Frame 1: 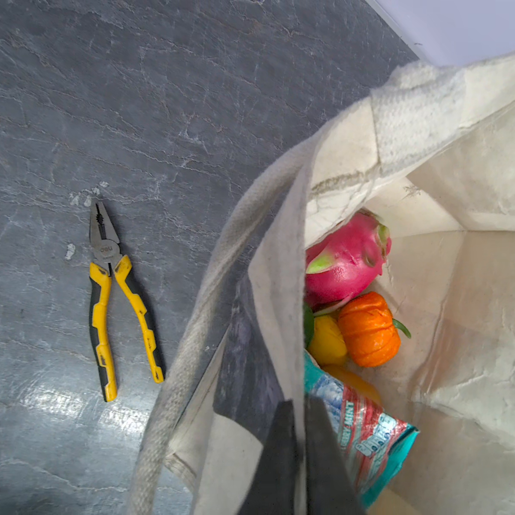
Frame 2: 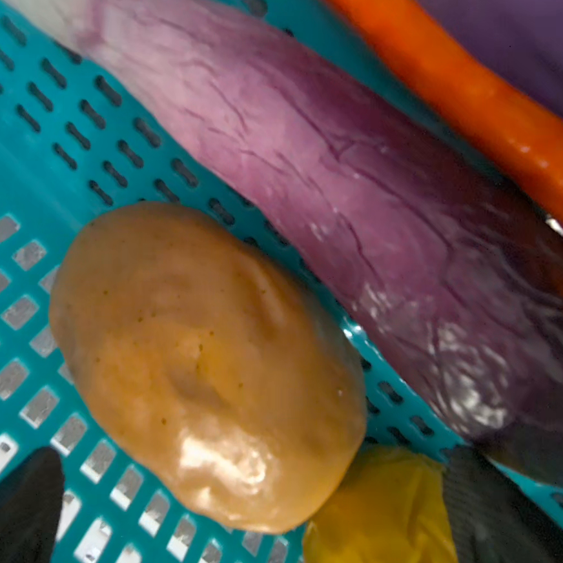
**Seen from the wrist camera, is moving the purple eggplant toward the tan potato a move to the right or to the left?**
Left

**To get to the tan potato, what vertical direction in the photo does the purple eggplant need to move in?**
Down

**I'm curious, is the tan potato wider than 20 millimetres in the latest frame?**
Yes

